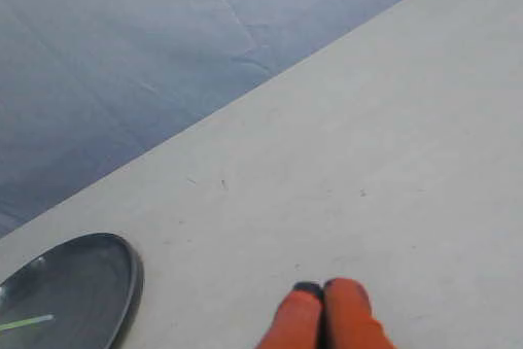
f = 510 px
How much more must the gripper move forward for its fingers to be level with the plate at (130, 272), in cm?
About 32.4 cm, forward only.

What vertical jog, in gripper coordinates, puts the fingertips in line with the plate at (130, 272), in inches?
Go 6.8 in down.

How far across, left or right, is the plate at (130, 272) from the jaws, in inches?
From here, 7.1 in left.

